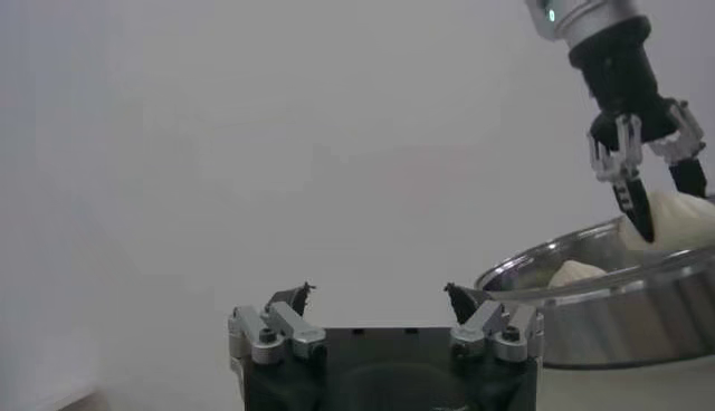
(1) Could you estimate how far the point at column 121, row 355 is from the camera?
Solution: Approximately 66.2 centimeters
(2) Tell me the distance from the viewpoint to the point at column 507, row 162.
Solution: Approximately 71.0 centimeters
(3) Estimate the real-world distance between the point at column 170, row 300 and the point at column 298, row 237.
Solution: Approximately 26.1 centimeters
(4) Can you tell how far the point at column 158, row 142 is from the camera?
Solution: Approximately 67.9 centimeters
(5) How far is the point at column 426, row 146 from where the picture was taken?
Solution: Approximately 70.3 centimeters
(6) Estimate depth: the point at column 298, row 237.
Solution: Approximately 68.6 centimeters
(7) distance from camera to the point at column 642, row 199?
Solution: Approximately 30.3 centimeters
